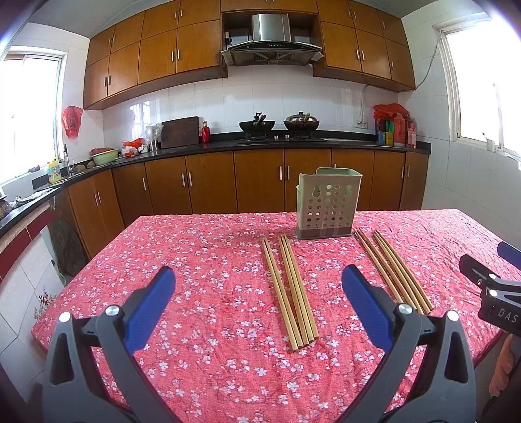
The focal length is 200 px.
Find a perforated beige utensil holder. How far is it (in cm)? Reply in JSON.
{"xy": [328, 194], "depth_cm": 39.1}
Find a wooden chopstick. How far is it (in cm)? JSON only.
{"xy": [292, 256], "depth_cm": 36.8}
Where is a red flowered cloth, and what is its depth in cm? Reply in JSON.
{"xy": [218, 356], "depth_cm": 18.6}
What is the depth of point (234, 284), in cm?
30.7
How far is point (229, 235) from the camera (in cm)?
46.3
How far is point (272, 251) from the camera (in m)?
0.398
